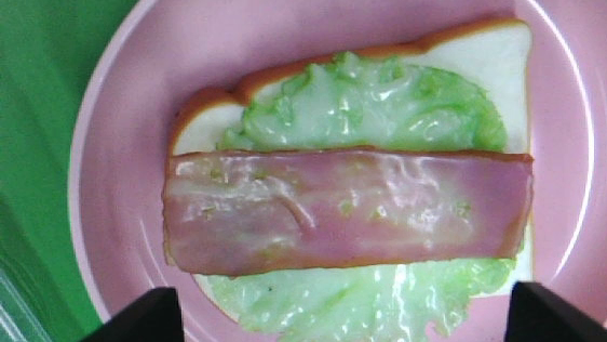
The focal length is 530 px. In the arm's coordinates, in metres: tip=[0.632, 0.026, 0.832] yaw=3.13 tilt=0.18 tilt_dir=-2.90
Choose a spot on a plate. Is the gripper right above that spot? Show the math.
Plate: at (233, 11)
Spot straight below the gripper: (308, 218)
Error right in the image ≈ -0.022 m
Error up in the image ≈ 0.065 m
Image right, in the arm's axes = (cos(yaw), sin(yaw)) = (cos(3.13), sin(3.13)) = (-1.000, 0.012)
Image up, in the arm's axes = (-sin(yaw), cos(yaw)) = (-0.012, -1.000)
Move = error right × image right + error up × image up = -0.022 × (-1.000, 0.012) + 0.065 × (-0.012, -1.000) = (0.021, -0.065) m
Target = tip + move = (0.632, 0.026) + (0.021, -0.065) = (0.653, -0.039) m
Length of the move = √(0.021² + (-0.065)²) = 0.068 m
Lined up (within 0.02 m)? 0.068 ≥ 0.02, so no
